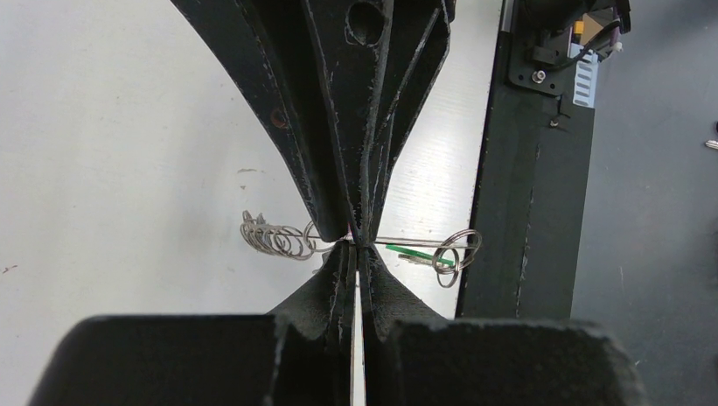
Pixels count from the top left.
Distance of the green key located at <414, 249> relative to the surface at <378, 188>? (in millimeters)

266

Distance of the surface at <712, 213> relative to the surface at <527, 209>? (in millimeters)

253

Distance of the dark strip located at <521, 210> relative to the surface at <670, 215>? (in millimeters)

199

